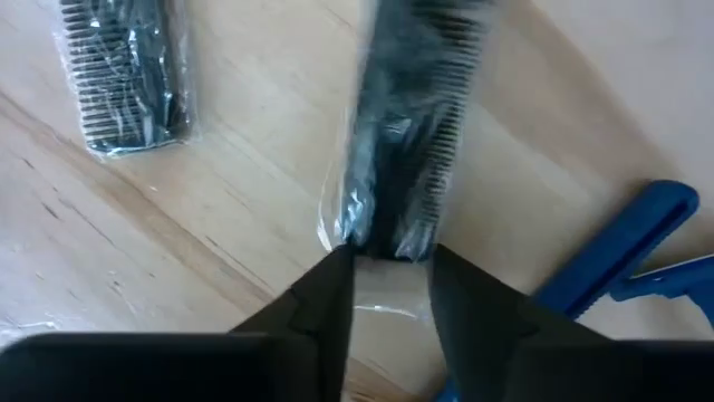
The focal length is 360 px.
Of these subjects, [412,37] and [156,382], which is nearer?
[156,382]

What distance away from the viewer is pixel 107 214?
10.6 centimetres

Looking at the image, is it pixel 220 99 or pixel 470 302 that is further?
pixel 220 99

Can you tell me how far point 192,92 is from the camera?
9.9 centimetres

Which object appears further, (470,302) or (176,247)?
(176,247)

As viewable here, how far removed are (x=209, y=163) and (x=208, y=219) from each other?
16 mm

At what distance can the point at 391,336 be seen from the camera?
0.342ft

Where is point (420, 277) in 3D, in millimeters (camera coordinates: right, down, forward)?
(16, 20, 99)

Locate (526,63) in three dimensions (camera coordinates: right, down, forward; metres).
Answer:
(0.042, -0.036, 0.091)

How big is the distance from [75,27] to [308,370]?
0.365 ft

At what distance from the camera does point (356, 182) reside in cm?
9.3

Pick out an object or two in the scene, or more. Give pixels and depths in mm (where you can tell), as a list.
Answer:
- blue razor (630, 240): 92 mm
- clear bag (404, 134)

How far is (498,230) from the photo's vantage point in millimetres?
97

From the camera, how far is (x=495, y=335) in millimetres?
65

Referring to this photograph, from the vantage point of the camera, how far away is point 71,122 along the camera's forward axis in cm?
10.3

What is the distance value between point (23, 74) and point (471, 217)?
13.2cm

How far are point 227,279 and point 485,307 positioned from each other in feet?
0.24

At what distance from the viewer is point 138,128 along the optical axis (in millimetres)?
100
